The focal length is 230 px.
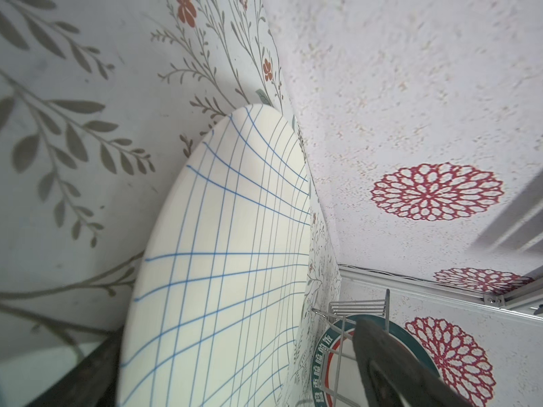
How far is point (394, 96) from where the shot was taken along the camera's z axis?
25.0 centimetres

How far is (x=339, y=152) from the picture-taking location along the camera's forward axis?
34.1 cm

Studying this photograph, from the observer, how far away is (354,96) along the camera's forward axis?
0.854 feet

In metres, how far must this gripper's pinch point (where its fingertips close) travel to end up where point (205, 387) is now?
0.061

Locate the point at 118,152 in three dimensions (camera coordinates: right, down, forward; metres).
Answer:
(-0.055, -0.017, 0.077)

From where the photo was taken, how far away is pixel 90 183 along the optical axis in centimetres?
6.9

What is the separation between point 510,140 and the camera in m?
0.265

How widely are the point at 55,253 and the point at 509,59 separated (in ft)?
1.037

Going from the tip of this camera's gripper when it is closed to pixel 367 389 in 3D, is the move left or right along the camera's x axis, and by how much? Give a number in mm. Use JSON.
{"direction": "right", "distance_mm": 46}

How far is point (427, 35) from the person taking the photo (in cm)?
19.8

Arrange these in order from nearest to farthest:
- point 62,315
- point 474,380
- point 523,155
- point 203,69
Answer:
point 62,315, point 203,69, point 523,155, point 474,380

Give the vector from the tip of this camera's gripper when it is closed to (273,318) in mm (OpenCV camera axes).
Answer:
(8, 47, 112)

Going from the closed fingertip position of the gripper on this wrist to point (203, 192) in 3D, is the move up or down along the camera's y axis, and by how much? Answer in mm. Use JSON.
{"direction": "up", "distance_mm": 55}

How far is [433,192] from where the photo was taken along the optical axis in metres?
0.371

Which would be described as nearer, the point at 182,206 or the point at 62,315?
the point at 62,315

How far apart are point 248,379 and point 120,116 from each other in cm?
18.4

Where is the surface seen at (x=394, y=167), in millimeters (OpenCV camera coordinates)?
(175, -49, 344)

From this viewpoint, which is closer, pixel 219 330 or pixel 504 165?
pixel 219 330

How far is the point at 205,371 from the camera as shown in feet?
0.406

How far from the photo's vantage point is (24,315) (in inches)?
2.23

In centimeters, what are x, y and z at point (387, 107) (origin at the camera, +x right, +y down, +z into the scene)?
(12.7, -10.0, 26.4)

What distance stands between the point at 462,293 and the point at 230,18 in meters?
0.845

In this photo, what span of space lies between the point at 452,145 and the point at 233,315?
1.007ft

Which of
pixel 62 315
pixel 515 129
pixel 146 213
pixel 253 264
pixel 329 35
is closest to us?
pixel 62 315

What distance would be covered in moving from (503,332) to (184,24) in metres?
0.917

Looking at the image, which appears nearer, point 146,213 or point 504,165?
point 146,213
